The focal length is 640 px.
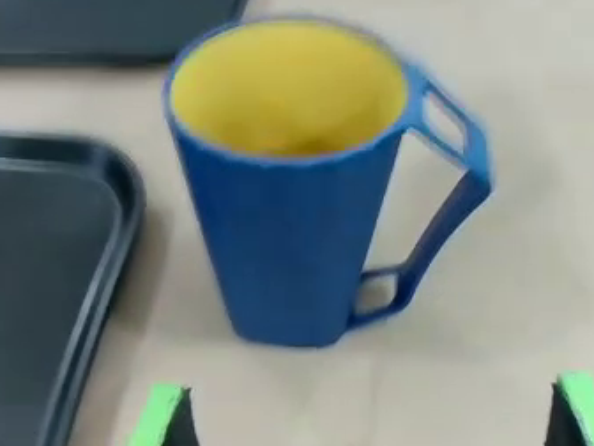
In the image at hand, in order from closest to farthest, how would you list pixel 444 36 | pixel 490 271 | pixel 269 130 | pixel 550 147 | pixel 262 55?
pixel 262 55 < pixel 269 130 < pixel 490 271 < pixel 550 147 < pixel 444 36

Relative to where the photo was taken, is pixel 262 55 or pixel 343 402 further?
pixel 343 402

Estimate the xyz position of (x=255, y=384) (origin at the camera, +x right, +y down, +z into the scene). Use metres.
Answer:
(-0.018, 0.066, 0.257)

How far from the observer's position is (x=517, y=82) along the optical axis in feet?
1.281

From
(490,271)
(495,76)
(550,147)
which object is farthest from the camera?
(495,76)

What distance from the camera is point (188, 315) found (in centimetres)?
27.9

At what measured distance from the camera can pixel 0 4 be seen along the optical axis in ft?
1.503

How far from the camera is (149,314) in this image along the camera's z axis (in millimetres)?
280

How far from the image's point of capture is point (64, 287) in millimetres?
285

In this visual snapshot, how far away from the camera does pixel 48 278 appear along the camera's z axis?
288 millimetres

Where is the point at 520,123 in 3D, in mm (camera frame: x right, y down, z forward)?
(133, -60, 363)

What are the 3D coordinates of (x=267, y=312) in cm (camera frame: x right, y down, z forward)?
(-1.1, 3.4, 24.4)

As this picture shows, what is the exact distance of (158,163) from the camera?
0.341m

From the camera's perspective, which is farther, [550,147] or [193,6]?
[193,6]

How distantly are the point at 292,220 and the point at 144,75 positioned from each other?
24.3 centimetres

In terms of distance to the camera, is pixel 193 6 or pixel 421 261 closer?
pixel 421 261

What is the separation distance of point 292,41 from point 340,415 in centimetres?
14.5

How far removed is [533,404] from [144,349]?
0.546 feet

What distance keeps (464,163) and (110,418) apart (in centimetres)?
17.0

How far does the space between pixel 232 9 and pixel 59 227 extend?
0.209 m

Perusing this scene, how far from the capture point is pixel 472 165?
20.1cm

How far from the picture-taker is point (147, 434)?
11.8 centimetres

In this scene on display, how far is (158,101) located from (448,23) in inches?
8.30
